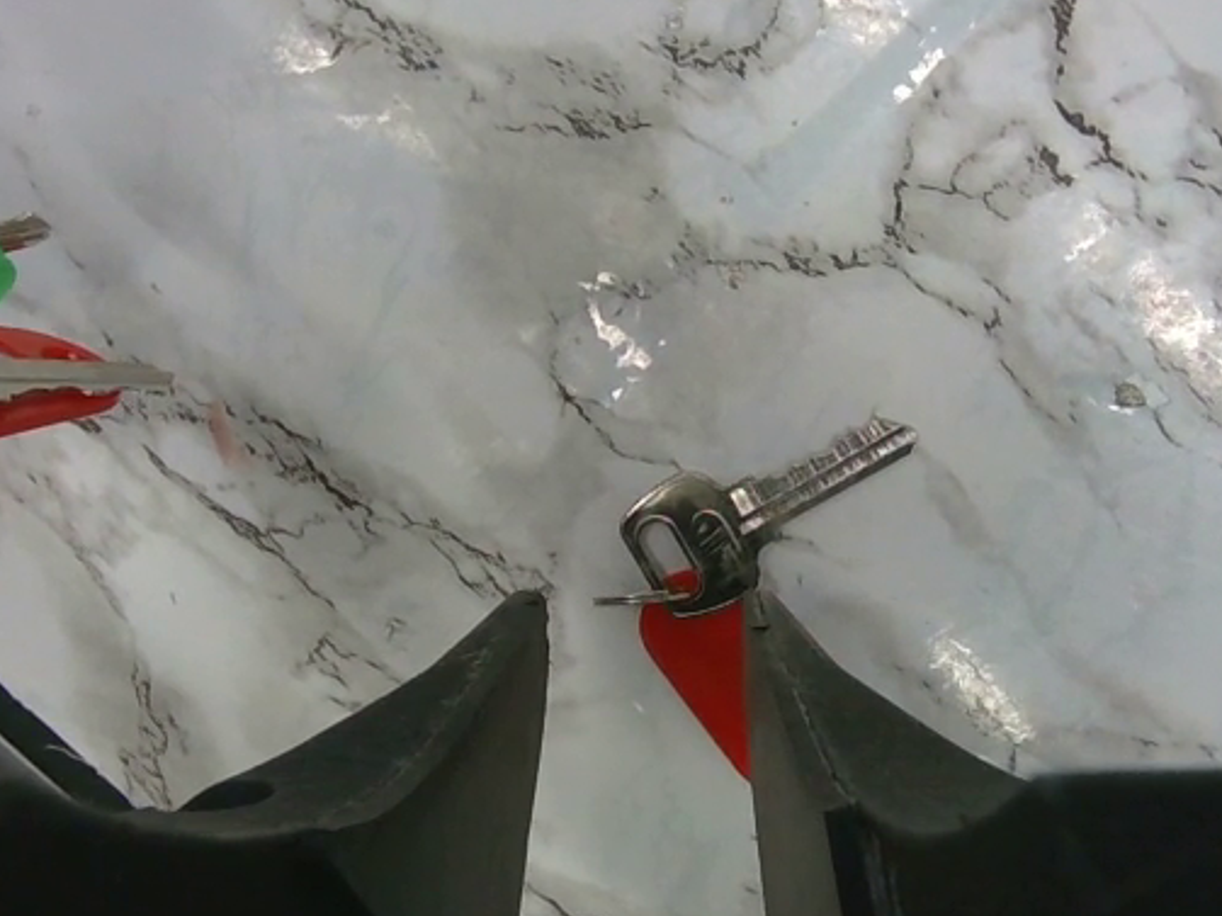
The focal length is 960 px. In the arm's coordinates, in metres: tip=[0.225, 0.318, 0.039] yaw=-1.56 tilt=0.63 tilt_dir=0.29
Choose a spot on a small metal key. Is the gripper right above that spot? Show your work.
Small metal key: pixel (717, 526)
Going straight down, the gripper lands at: (672, 562)
Error right in the image ≈ 0.009 m
Error up in the image ≈ 0.007 m
Image right, in the arm's axes = (cos(yaw), sin(yaw)) = (cos(-1.56), sin(-1.56)) = (0.011, -1.000)
Image up, in the arm's axes = (-sin(yaw), cos(yaw)) = (1.000, 0.011)
Move = error right · image right + error up · image up = 0.009 · (0.011, -1.000) + 0.007 · (1.000, 0.011) = (0.007, -0.009) m
New position = tip + move = (0.225, 0.318) + (0.007, -0.009) = (0.232, 0.309) m
Distance to move = √(0.007² + (-0.009)²) = 0.011 m
Lined up (within 0.02 m)? 0.011 < 0.02, so yes
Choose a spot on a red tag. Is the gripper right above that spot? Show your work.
Red tag: pixel (698, 652)
Going straight down, the gripper lands at: (672, 562)
Error right in the image ≈ 0.005 m
Error up in the image ≈ -0.018 m
Image right, in the arm's axes = (cos(yaw), sin(yaw)) = (cos(-1.56), sin(-1.56)) = (0.011, -1.000)
Image up, in the arm's axes = (-sin(yaw), cos(yaw)) = (1.000, 0.011)
Move = error right · image right + error up · image up = 0.005 · (0.011, -1.000) + (-0.018) · (1.000, 0.011) = (-0.018, -0.005) m
New position = tip + move = (0.225, 0.318) + (-0.018, -0.005) = (0.207, 0.313) m
Distance to move = √((-0.018)² + (-0.005)²) = 0.019 m
Lined up (within 0.02 m)? 0.019 < 0.02, so yes
